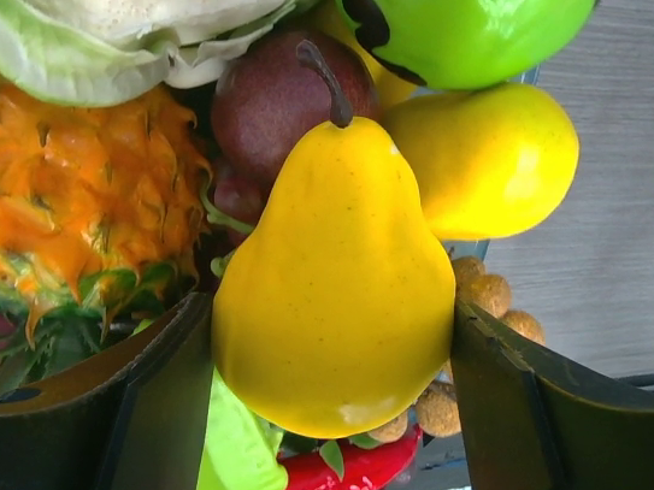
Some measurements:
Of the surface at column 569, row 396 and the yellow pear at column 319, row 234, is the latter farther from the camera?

yes

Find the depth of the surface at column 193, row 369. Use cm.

around 11.8 cm

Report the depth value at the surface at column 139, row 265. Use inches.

around 6.6 in

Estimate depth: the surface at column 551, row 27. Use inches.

around 4.5 in

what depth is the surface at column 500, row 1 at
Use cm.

around 10.8 cm

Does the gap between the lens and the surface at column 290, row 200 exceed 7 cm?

yes

